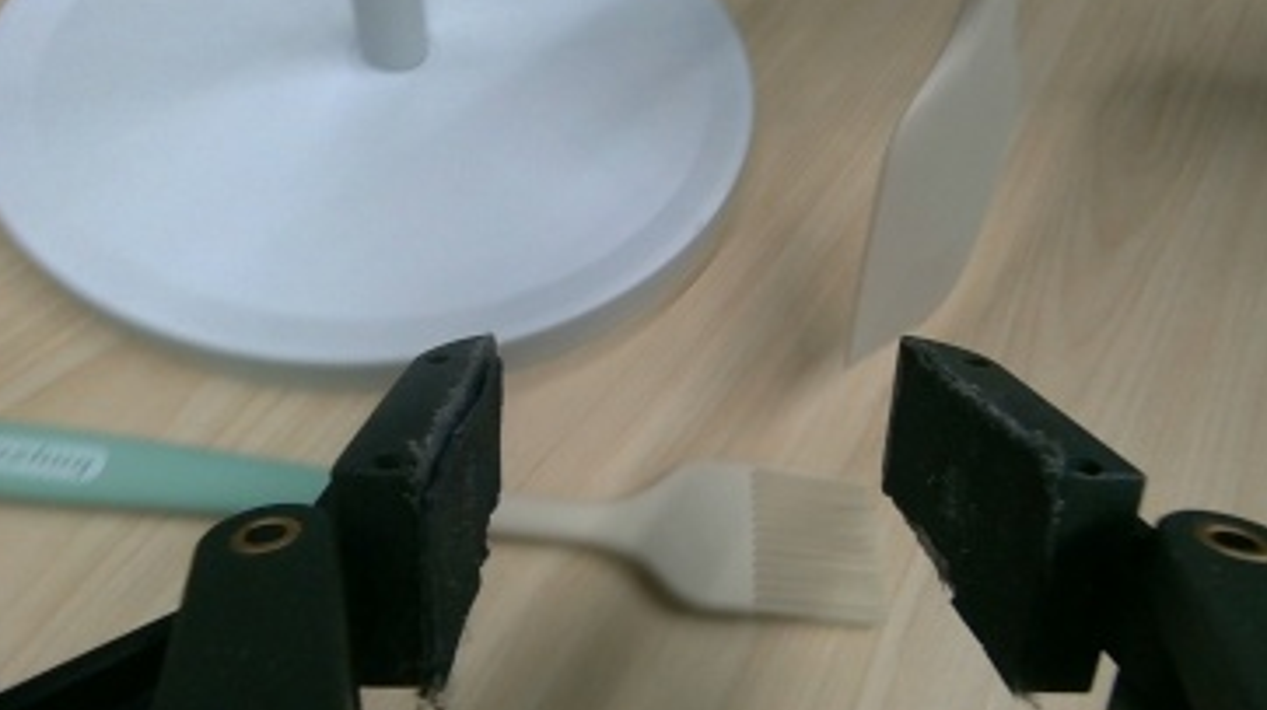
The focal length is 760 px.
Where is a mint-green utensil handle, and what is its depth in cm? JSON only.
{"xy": [8, 459], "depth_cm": 14.8}
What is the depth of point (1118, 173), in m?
0.24
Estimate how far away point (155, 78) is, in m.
0.20
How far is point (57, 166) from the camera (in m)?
0.18
